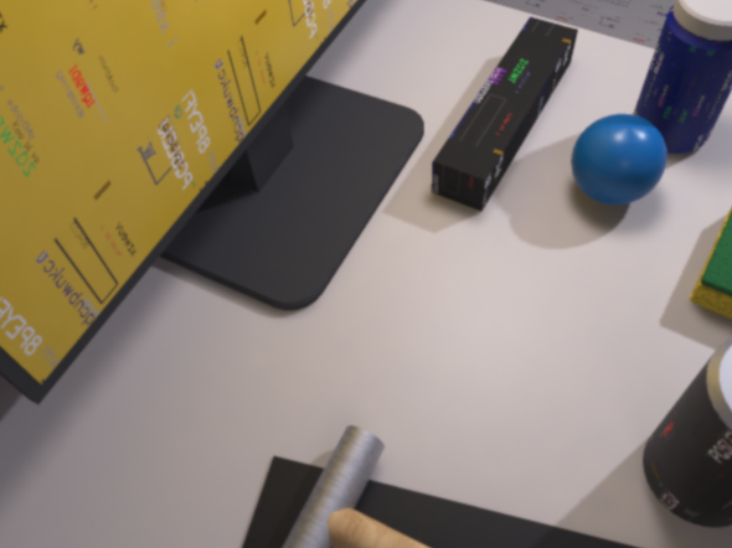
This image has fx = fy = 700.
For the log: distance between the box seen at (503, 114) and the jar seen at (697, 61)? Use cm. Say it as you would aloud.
fourteen centimetres
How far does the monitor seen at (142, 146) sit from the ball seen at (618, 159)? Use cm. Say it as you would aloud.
thirty-two centimetres
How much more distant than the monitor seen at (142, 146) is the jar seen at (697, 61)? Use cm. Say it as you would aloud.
nine centimetres
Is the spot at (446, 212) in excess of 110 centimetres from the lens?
no
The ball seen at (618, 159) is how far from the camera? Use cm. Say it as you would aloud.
forty-nine centimetres
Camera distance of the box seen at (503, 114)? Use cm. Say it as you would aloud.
fifty-five centimetres
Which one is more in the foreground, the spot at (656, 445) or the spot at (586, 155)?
the spot at (656, 445)
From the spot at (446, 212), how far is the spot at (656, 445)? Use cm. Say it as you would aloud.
twenty-three centimetres
